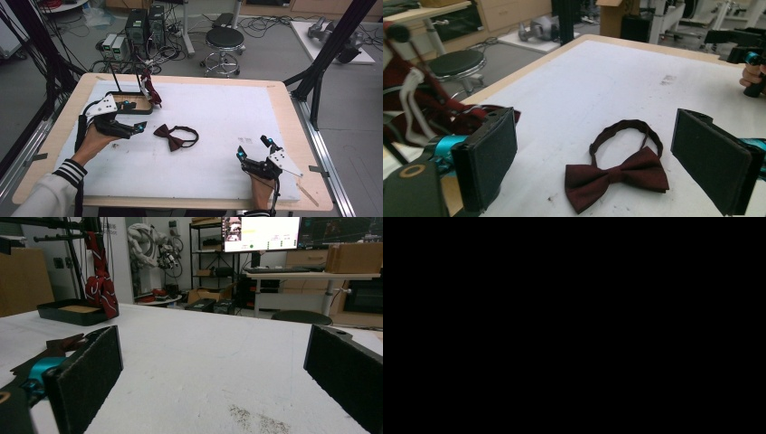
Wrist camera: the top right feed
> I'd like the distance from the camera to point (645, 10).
approx. 329.4 centimeters
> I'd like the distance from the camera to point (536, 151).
approx. 28.6 centimeters
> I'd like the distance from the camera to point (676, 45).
approx. 216.8 centimeters
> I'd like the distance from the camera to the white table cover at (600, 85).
approx. 42.2 centimeters
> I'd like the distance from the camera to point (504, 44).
approx. 251.7 centimeters
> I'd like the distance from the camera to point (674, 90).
approx. 39.9 centimeters
